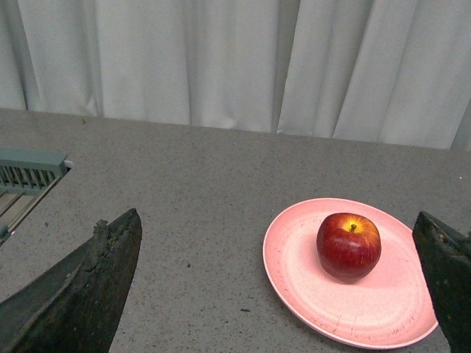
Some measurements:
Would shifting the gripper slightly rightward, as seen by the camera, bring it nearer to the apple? Yes
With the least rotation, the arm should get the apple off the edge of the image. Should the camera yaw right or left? Left
